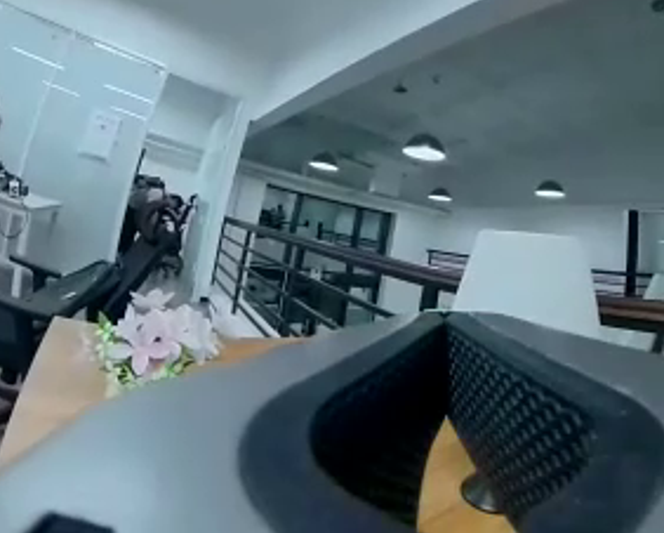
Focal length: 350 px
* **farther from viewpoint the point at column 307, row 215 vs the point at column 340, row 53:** the point at column 307, row 215
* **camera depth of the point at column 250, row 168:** 6.22 m
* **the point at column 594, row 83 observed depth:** 2.58 m
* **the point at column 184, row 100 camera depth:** 3.86 m
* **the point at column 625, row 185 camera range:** 4.02 m
